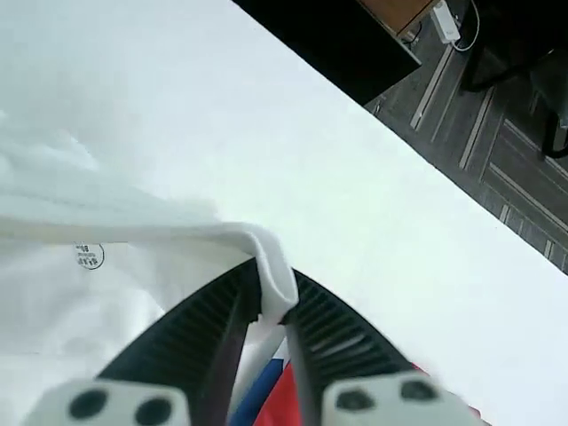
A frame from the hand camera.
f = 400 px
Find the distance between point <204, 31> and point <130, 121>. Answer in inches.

4.2 in.

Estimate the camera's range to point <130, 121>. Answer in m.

0.301 m.

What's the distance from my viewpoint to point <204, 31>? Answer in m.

0.345 m.

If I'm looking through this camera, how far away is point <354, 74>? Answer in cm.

109.8 cm.

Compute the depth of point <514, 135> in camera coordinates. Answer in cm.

160.5 cm.

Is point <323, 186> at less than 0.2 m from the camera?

No.

